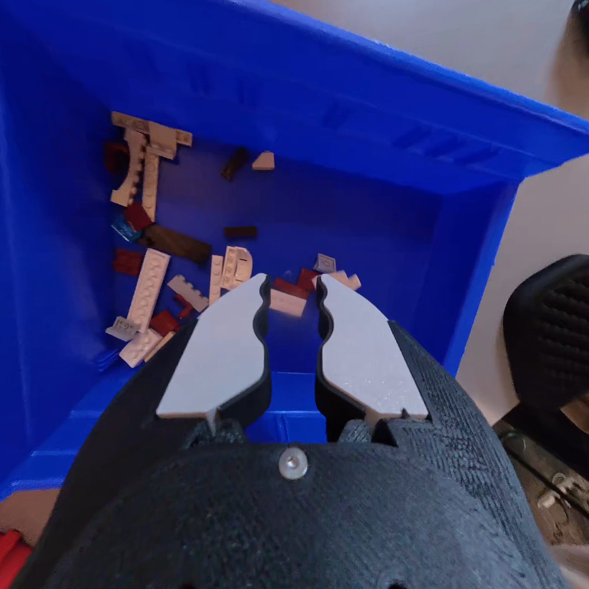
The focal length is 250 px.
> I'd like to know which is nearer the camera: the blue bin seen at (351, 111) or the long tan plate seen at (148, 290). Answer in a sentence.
When the blue bin seen at (351, 111) and the long tan plate seen at (148, 290) are compared by distance to the camera, the closer is the blue bin.
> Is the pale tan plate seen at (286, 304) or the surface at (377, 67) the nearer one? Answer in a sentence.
Comparing how far the pale tan plate seen at (286, 304) and the surface at (377, 67) are from the camera, the nearer is the surface at (377, 67).
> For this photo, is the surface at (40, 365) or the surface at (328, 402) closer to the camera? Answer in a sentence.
The nearer to the camera, of the surface at (40, 365) and the surface at (328, 402), is the surface at (328, 402).
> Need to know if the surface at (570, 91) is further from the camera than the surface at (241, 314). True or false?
true
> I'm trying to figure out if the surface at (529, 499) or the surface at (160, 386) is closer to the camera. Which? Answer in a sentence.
In the depth comparison of the surface at (529, 499) and the surface at (160, 386), the closer one is the surface at (160, 386).
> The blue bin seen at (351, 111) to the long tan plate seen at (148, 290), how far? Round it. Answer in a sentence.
The estimated distance from the long tan plate seen at (148, 290) to the blue bin seen at (351, 111) is 18 centimetres.
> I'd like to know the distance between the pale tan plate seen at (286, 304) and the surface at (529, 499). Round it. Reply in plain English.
Straight-line distance, the pale tan plate seen at (286, 304) to the surface at (529, 499): 254 centimetres.
